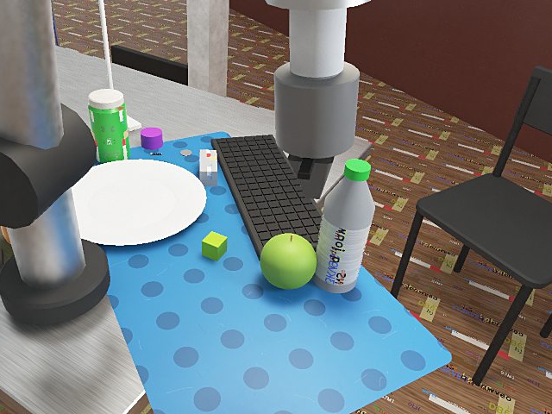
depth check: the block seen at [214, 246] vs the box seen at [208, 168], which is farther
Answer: The box.
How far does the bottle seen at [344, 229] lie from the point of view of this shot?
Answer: About 59.9 cm.
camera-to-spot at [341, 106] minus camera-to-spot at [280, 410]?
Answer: About -14.3 cm.
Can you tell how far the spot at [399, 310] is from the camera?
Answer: About 64.6 cm.
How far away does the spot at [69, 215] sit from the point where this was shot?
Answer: About 54.2 cm.
